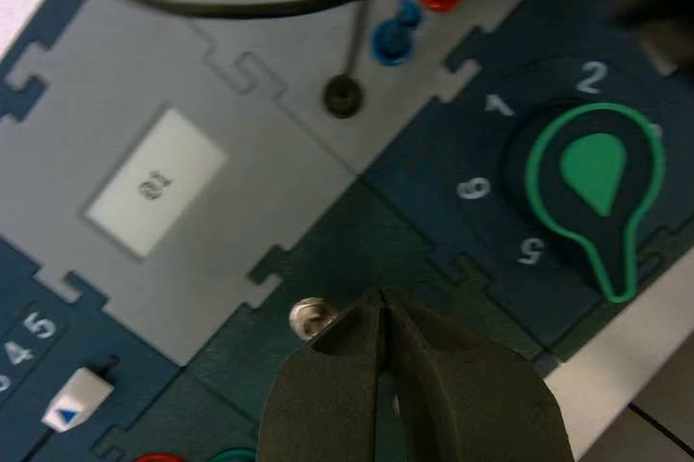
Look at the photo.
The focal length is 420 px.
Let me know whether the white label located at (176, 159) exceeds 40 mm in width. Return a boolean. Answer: False
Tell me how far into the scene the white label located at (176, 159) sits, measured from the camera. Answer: 142 mm
